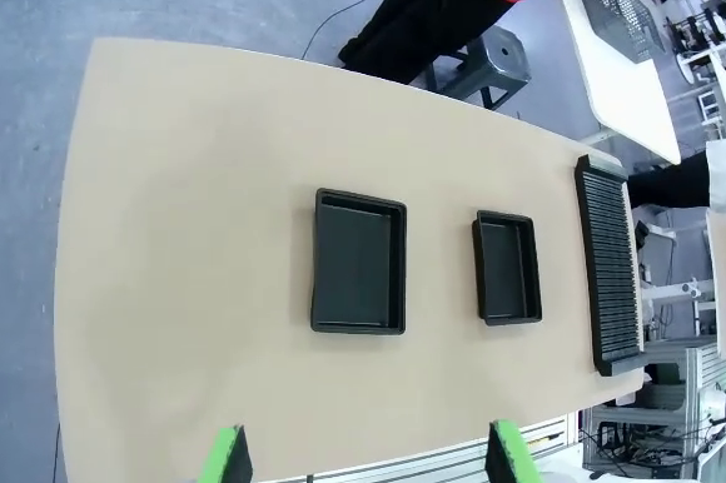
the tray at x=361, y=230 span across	128 mm
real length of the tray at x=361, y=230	189 mm
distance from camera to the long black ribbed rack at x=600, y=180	923 mm
